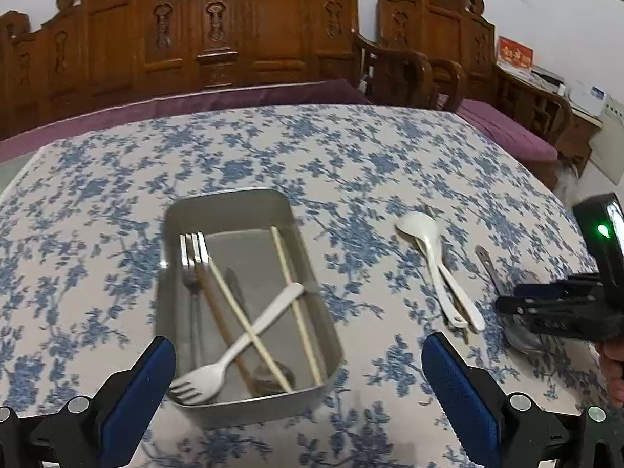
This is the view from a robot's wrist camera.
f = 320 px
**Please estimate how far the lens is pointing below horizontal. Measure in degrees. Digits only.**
42

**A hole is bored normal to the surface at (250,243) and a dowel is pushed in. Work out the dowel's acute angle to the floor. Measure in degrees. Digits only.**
87

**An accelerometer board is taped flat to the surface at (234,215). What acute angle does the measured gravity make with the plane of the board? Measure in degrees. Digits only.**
5

